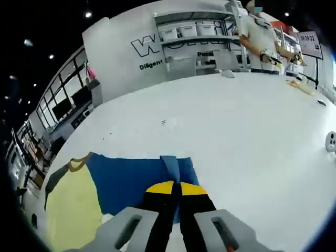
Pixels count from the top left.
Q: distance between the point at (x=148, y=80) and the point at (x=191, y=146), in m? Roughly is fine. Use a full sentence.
The vector from the point at (x=148, y=80) to the point at (x=191, y=146) has a length of 2.39 m.
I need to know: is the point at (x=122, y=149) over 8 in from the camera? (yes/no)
yes
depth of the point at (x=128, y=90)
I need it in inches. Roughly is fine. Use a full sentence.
In camera coordinates, the point at (x=128, y=90) has a depth of 89 in.
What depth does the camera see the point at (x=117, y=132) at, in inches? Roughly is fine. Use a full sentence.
The range from the camera to the point at (x=117, y=132) is 14 in.
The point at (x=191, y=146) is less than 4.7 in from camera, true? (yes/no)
no
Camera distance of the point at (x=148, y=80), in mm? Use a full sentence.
Relative to the camera, the point at (x=148, y=80) sits at a depth of 2224 mm.
